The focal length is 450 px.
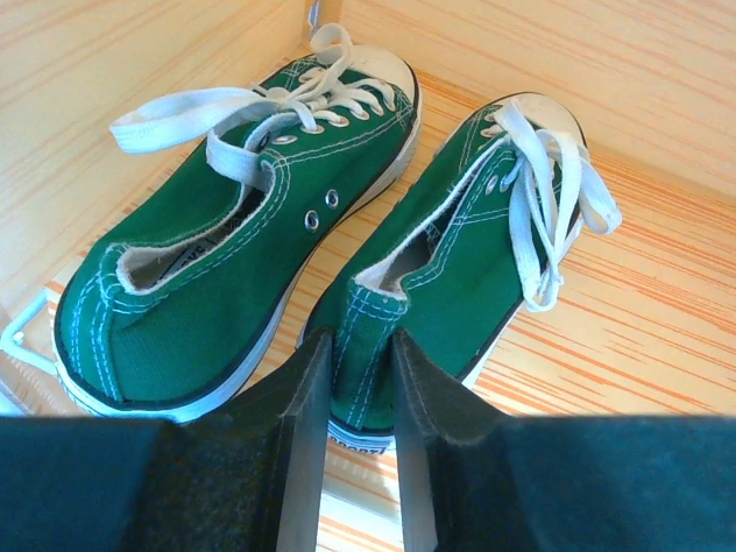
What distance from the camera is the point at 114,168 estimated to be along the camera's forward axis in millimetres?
186

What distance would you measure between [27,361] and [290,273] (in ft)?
0.313

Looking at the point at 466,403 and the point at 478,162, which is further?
the point at 478,162

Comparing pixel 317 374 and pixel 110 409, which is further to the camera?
pixel 110 409

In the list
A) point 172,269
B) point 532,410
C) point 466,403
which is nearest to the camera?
point 466,403

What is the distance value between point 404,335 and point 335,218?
77 mm

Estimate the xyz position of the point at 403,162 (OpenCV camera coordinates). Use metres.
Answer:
(0.020, -0.063, 0.251)

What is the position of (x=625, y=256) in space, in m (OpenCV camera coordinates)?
(0.153, -0.011, 0.265)

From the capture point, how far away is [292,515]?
0.071 metres

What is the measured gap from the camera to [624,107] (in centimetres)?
30.2

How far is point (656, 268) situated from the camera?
0.265m

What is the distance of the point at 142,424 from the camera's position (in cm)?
3.4

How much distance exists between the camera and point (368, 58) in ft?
0.797

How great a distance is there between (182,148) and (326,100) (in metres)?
0.079

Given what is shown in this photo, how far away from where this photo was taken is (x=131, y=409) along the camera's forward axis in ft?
0.426

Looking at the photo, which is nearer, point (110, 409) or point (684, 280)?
point (110, 409)

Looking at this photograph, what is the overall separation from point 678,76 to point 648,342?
0.175 metres

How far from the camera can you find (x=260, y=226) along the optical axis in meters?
0.136

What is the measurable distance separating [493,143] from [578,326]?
110mm

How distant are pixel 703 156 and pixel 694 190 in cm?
2.5

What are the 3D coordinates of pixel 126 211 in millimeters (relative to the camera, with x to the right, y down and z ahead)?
(-107, -29, 200)

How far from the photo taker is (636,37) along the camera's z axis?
0.273 m

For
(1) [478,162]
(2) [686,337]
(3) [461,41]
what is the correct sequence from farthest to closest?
(3) [461,41], (2) [686,337], (1) [478,162]
